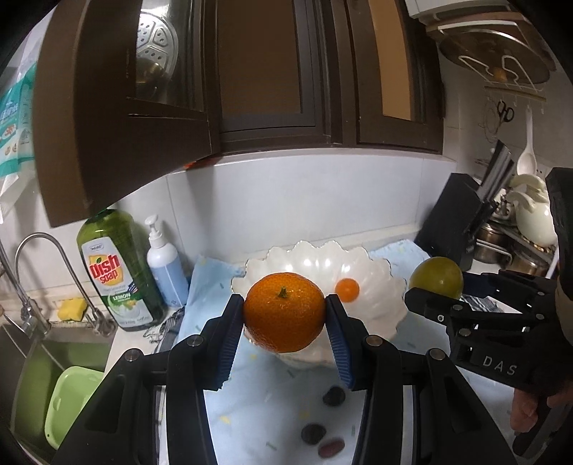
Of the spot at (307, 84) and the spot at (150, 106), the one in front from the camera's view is the spot at (150, 106).
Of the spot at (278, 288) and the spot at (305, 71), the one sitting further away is the spot at (305, 71).
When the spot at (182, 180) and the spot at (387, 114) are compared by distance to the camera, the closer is the spot at (182, 180).
